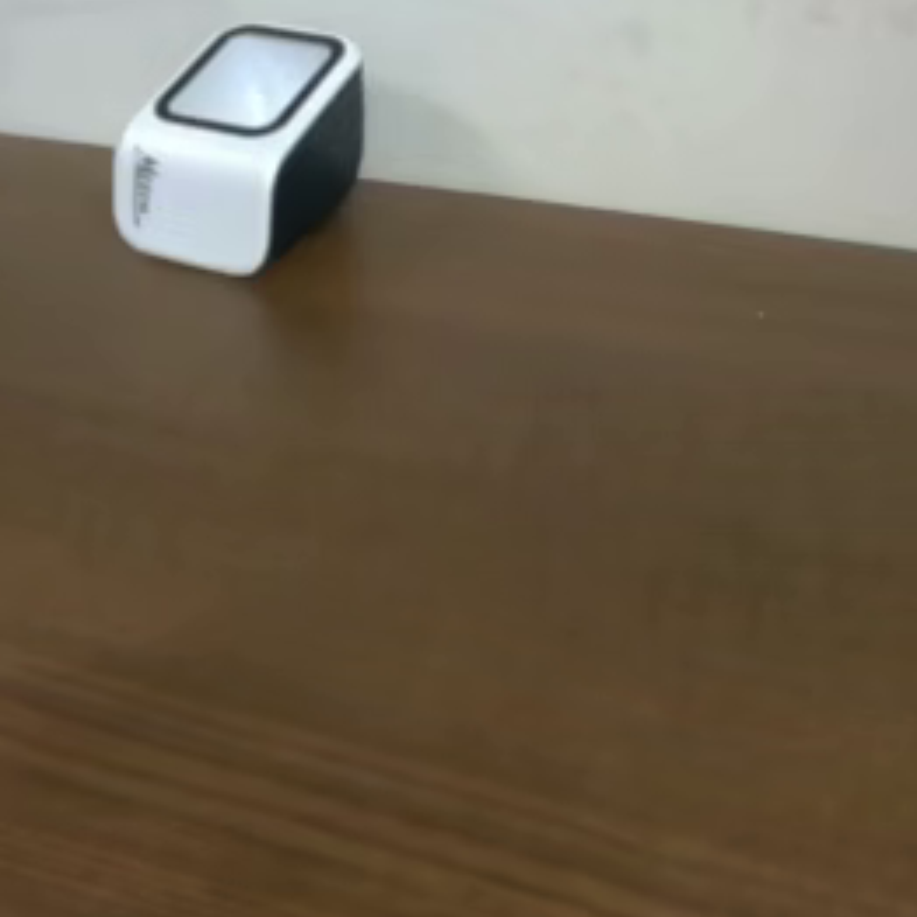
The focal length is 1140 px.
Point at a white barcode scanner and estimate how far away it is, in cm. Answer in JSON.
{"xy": [239, 152], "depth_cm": 52.5}
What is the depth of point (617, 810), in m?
0.292
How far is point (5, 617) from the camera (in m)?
0.345
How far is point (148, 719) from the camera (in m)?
0.313
